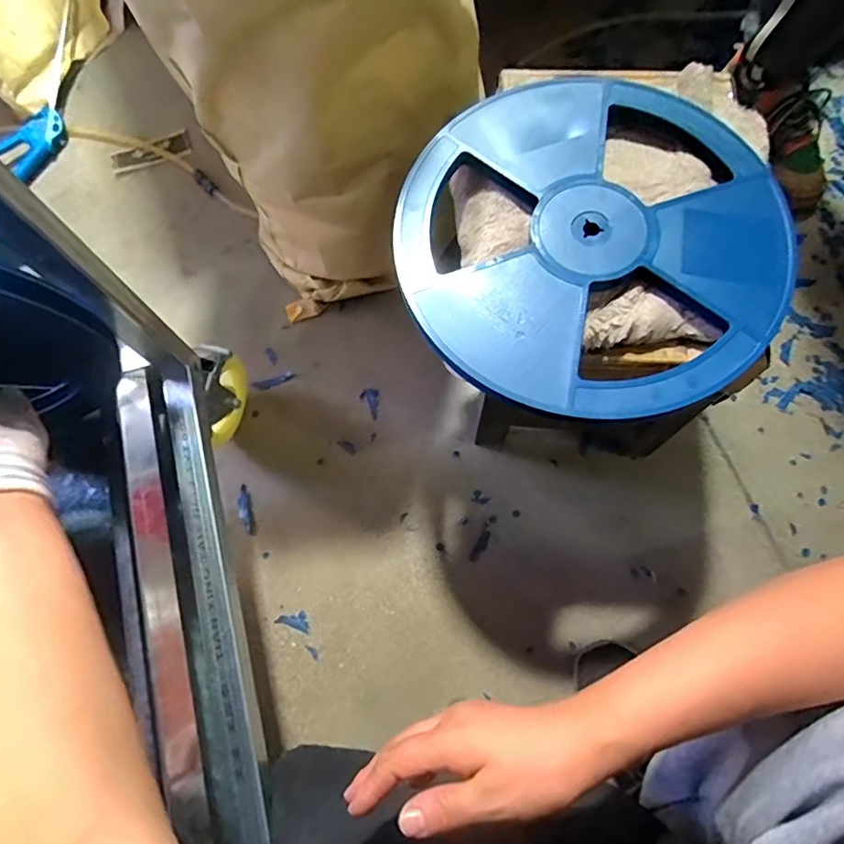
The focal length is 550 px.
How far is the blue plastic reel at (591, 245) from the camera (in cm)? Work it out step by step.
Endpoints: (391, 242), (798, 245)
Real span ~ 34.8 cm
Span in the image = sqrt((798 - 391)**2 + (245 - 242)**2) = 407 px
Distance = focal length * real span / span in the image = 550 * 34.8 / 407 = 47.0 cm
